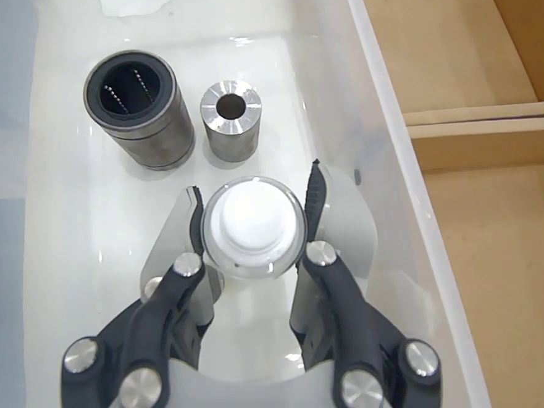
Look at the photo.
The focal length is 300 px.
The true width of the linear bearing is 49 millimeters.
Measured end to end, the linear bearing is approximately 78 millimeters.
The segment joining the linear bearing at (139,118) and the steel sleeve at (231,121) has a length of 53 millimeters.
